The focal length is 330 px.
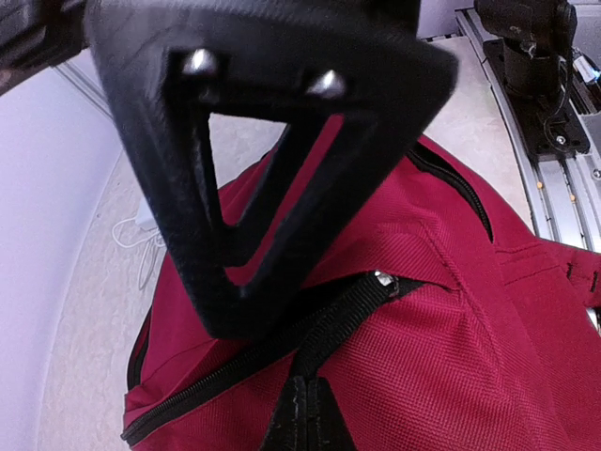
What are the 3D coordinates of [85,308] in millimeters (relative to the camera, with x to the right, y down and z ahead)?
(-355, 136, 456)

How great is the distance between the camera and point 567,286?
148 mm

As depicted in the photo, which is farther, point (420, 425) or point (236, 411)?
point (236, 411)

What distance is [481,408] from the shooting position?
8.6 centimetres

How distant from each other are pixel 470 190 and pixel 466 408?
115mm

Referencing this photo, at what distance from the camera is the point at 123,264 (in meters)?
0.456

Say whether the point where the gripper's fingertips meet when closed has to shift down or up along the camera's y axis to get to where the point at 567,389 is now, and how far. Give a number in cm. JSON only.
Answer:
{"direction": "down", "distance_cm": 3.2}

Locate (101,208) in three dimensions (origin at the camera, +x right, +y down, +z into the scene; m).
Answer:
(-0.400, -0.037, 0.584)

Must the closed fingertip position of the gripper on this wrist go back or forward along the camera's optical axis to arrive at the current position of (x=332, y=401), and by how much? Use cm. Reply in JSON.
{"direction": "back", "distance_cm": 1.8}

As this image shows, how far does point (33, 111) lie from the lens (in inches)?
19.24

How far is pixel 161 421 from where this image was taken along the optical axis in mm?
133

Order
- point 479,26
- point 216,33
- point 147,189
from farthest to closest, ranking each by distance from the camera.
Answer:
point 479,26 → point 147,189 → point 216,33

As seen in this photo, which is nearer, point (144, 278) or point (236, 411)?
point (236, 411)

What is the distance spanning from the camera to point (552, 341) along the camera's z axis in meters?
0.132

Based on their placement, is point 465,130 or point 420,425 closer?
point 420,425

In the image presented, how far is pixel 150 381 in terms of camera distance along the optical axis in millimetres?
199

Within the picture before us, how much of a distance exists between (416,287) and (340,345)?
0.034m

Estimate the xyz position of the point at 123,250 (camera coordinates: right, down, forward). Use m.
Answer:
(-0.281, 0.038, 0.473)

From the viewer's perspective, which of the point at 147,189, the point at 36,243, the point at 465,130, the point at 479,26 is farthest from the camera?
the point at 36,243

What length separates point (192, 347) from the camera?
0.613ft

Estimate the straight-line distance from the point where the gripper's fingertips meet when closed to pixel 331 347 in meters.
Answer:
0.018

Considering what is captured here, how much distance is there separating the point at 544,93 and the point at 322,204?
334mm

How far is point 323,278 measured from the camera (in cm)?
11.6

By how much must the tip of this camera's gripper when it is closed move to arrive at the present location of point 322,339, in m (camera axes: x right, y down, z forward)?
(0.006, -0.013, 0.012)

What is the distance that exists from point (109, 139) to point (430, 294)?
2.544ft

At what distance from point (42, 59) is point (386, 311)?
13.6cm

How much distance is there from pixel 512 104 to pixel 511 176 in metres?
0.087
